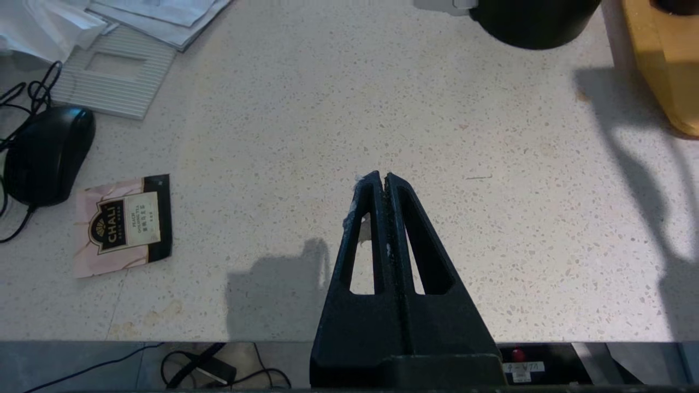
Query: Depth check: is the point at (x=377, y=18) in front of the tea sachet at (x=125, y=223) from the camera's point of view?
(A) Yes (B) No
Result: (B)
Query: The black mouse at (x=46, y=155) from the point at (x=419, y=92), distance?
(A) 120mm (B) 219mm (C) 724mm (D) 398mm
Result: (D)
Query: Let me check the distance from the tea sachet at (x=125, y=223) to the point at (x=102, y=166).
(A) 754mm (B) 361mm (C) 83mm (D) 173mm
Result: (C)
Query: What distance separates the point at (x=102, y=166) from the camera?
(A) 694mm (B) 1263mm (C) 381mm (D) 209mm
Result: (C)
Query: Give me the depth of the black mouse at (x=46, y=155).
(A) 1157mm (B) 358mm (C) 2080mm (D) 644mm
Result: (B)
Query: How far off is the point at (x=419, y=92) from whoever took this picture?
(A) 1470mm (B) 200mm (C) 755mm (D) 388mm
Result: (D)
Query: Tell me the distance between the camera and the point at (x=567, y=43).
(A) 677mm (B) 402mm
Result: (B)
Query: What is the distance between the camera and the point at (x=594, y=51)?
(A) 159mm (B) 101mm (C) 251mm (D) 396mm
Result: (D)
